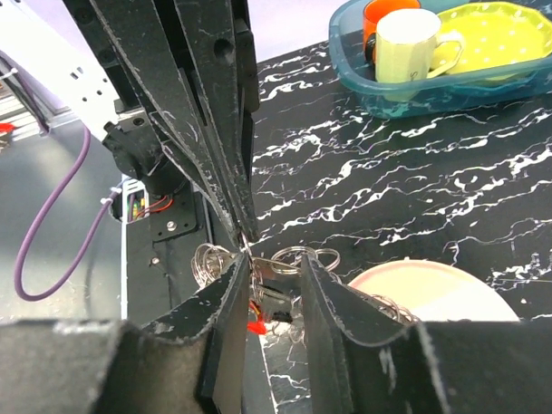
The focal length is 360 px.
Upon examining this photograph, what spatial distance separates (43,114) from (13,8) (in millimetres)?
388

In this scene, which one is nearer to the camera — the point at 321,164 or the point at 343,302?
the point at 343,302

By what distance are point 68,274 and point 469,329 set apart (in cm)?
55.5

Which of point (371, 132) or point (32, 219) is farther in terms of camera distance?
point (32, 219)

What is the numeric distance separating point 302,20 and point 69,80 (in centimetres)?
47.4

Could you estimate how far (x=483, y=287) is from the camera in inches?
14.82

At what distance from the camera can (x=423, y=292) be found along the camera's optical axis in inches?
15.42

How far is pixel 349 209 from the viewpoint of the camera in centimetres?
47.9

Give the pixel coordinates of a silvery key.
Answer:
(277, 263)

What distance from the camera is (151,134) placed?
443mm

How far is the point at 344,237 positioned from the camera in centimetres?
45.7

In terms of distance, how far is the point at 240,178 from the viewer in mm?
152

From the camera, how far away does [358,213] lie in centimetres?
47.3

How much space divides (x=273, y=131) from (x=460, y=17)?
0.374 meters

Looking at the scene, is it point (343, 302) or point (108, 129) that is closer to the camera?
point (343, 302)

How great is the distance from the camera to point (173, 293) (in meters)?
0.459

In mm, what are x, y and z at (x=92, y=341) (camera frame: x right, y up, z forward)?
(-17, -13, 33)

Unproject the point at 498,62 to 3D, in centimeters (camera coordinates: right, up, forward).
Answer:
(33.8, 22.0, 53.4)
